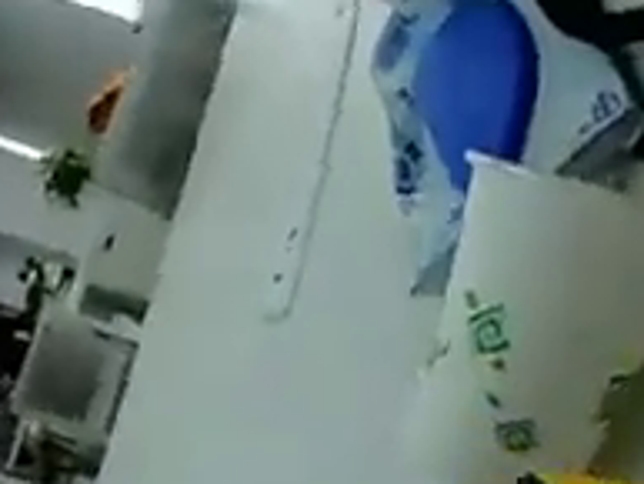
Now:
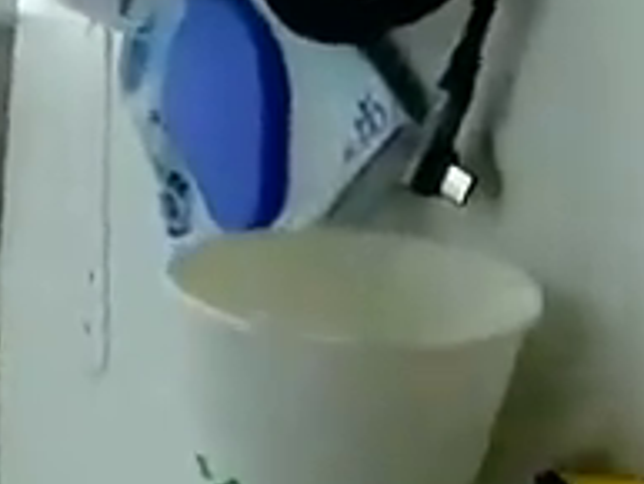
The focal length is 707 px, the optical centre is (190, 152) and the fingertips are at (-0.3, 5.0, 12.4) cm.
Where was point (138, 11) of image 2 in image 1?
[414, 2]
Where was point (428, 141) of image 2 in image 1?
out of view
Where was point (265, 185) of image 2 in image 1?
[507, 150]
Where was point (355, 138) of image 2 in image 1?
[590, 119]
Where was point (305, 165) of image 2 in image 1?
[543, 139]
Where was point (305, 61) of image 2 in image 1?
[558, 59]
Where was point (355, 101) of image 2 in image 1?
[595, 92]
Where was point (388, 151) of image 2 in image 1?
[616, 128]
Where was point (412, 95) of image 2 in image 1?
[640, 91]
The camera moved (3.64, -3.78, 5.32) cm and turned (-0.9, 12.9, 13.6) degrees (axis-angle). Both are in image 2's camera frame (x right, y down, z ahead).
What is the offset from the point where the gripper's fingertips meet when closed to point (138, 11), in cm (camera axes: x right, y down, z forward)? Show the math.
Match in image 1: (414, 2)
Lens distortion: too large to triangulate
Depth ~ 28.4 cm
Right of the camera = (x - centre x) * depth / focal length = (138 - 190) * 28.4 / 707 = -2.1 cm
Down from the camera = (y - centre y) * depth / focal length = (11 - 152) * 28.4 / 707 = -5.7 cm
Offset = (right, down, depth) - fingertips = (-2.1, -5.7, 28.4) - (-0.3, 5.0, 12.4) = (-1.8, -10.7, 16.0) cm
If I closed now, would that point be between the fingertips? no
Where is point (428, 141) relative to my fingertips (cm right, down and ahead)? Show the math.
Match in image 1: out of view, so can't triangulate
Depth ~ 15.4 cm
Right of the camera ~ 5.4 cm
Down from the camera ~ -0.3 cm
Offset = (right, down, depth) - fingertips = (5.4, -0.3, 15.4) - (-0.3, 5.0, 12.4) = (5.7, -5.3, 3.0) cm
If I closed now, would that point be between the fingertips? no
